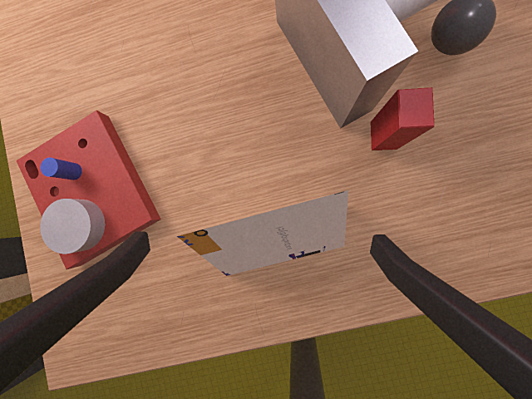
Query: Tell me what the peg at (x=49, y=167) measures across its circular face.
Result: 17 mm.
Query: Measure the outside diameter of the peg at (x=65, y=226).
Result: 49 mm.
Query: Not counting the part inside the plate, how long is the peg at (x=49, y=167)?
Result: 26 mm.
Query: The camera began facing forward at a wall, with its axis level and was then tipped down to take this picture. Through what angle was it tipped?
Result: 83°.
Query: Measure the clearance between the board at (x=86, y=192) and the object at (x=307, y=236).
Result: 55 mm.
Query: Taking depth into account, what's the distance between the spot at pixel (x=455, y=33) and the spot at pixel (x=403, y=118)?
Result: 99 mm.
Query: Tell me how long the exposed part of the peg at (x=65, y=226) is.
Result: 18 mm.
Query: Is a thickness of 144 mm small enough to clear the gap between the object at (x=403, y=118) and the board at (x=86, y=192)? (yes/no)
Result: Yes.
